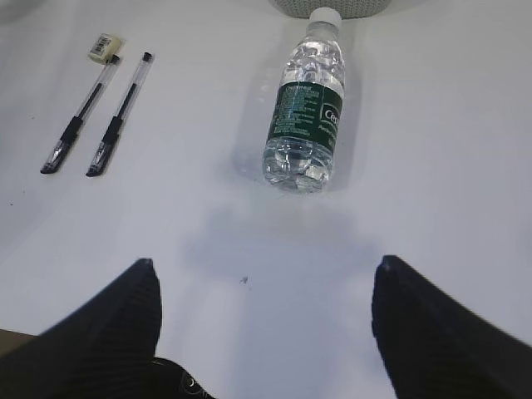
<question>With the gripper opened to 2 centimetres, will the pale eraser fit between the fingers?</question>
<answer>no</answer>
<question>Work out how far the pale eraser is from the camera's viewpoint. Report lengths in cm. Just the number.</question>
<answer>45.8</answer>
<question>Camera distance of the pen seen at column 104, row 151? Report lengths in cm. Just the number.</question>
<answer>41.9</answer>
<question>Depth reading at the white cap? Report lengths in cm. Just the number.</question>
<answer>38.9</answer>
